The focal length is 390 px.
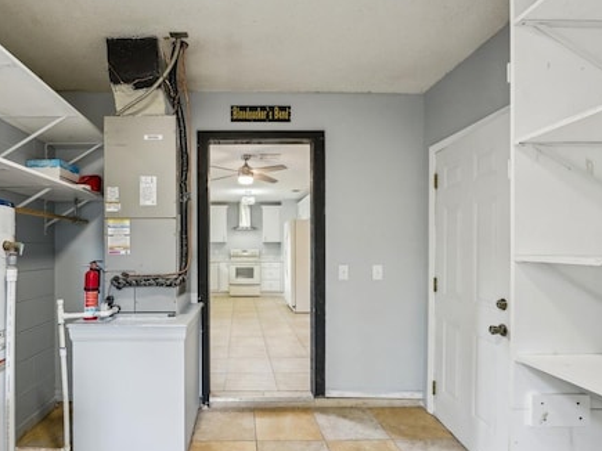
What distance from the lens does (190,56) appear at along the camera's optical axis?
2399 mm

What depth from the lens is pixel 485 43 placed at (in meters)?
2.44

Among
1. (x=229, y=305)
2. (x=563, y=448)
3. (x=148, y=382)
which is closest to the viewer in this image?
(x=563, y=448)

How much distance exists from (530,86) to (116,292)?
216 centimetres

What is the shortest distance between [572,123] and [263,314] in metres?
6.22

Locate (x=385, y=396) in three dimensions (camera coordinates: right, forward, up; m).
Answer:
(0.63, 3.02, -1.33)

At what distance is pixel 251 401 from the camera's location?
2.90 m

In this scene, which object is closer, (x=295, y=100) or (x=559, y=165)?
(x=559, y=165)

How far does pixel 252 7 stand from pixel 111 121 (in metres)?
1.02

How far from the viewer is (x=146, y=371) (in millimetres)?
1972

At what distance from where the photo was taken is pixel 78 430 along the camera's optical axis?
1.93m

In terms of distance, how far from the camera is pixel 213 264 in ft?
30.4

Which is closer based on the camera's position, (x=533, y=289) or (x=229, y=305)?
(x=533, y=289)

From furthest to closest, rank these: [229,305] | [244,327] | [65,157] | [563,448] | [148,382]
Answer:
1. [229,305]
2. [244,327]
3. [65,157]
4. [148,382]
5. [563,448]

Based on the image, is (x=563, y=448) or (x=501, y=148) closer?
(x=563, y=448)

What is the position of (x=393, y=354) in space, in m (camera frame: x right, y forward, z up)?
(0.70, 3.07, -1.02)

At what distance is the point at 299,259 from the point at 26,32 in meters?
5.65

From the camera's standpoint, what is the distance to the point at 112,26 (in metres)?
2.02

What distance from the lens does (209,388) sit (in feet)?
9.41

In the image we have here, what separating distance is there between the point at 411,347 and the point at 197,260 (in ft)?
5.90

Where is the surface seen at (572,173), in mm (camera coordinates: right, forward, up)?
(881, 1409, 166)

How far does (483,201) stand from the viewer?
238cm

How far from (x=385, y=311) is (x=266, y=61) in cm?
202
